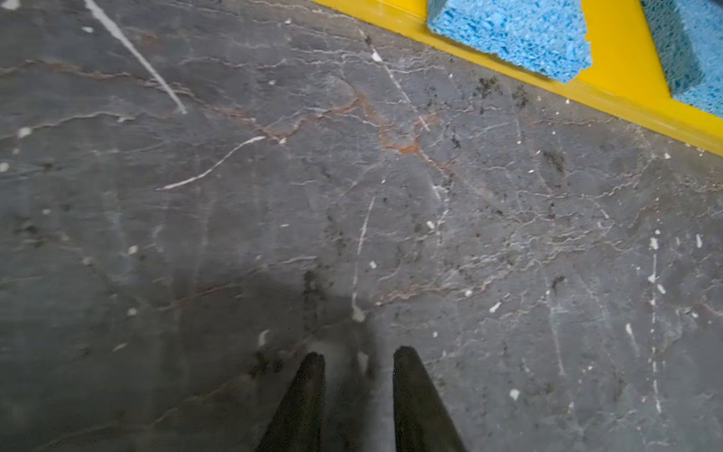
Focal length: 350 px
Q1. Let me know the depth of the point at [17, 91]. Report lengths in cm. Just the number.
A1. 9.3

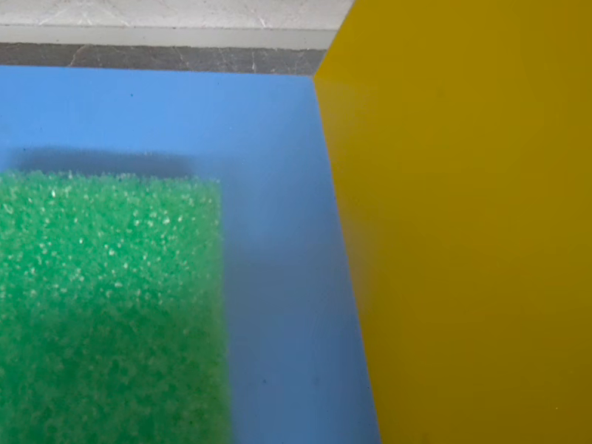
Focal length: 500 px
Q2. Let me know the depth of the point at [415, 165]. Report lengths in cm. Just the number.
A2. 14.8

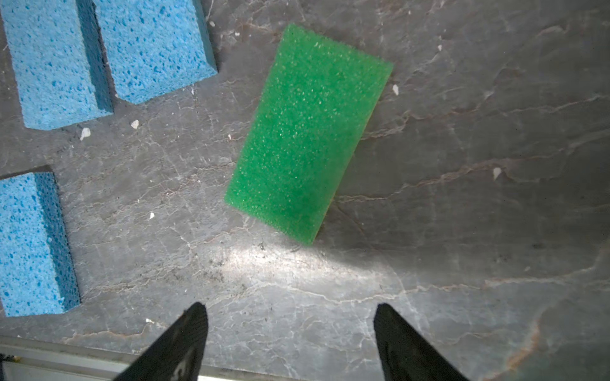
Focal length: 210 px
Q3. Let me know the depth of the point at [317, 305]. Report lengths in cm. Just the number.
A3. 16.3

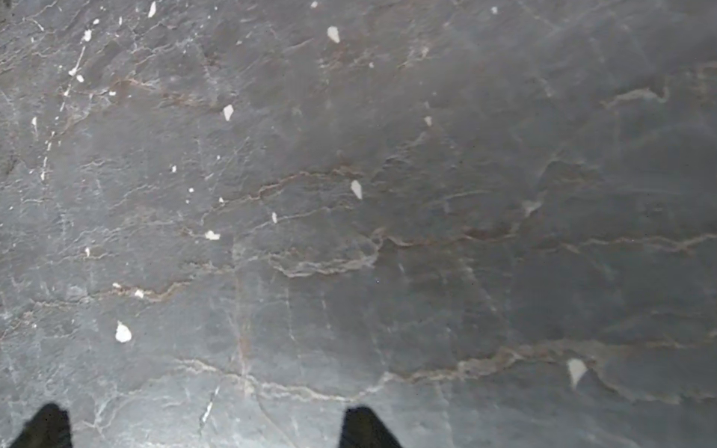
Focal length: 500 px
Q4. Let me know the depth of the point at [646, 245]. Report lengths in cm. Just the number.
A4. 18.0

